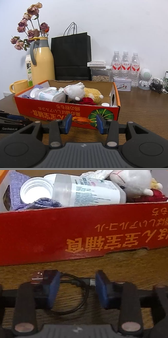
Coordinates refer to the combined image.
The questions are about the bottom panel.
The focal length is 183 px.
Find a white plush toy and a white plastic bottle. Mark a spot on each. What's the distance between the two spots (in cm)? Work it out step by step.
White plush toy: at (132, 178), depth ≈ 23.3 cm
White plastic bottle: at (84, 190), depth ≈ 19.3 cm
Offset in the image plane ≈ 7.3 cm
Depth offset = 23.3 - 19.3 = 4.0 cm
Distance = √(offset in the image plane² + depth offset²) = √(7.3² + 4.0²) = 8.3 cm
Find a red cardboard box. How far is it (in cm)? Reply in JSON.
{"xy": [103, 234], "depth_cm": 18.9}
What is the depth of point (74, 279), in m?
0.18
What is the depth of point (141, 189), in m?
0.24
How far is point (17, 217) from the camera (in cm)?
15.9
